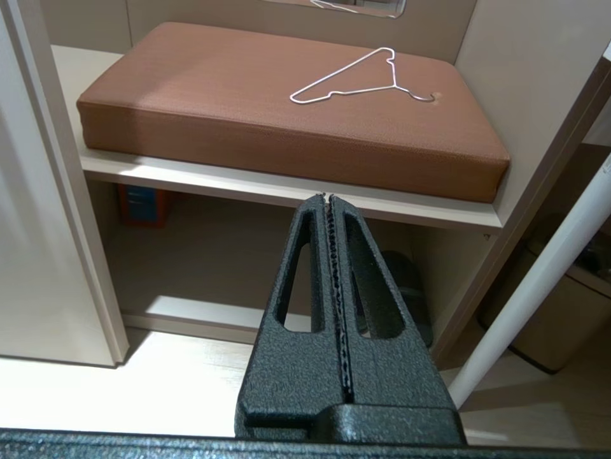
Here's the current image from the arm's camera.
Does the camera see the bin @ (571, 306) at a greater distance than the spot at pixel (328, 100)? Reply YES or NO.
YES
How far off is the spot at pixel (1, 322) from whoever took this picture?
727 mm
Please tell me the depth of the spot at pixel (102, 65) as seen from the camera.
921 mm
